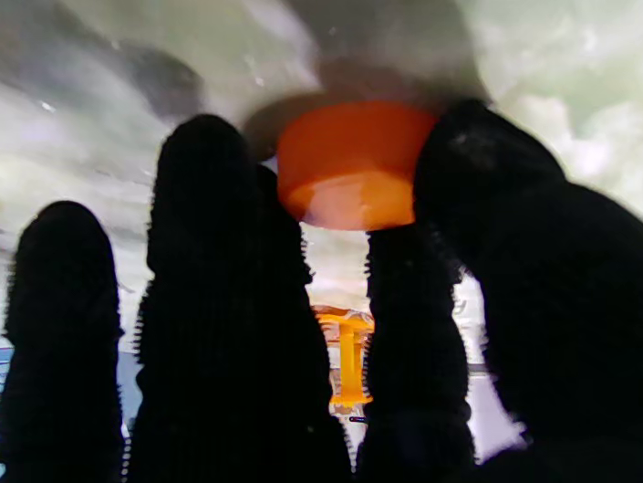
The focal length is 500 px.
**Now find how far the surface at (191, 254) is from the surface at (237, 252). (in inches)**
0.3 inches.

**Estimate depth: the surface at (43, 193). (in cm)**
12.3 centimeters.

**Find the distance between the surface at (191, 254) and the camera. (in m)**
0.076 meters.

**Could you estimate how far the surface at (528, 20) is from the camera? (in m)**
0.073 meters.

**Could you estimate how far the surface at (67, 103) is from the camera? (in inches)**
3.4 inches.

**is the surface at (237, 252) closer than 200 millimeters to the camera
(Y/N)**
Y.

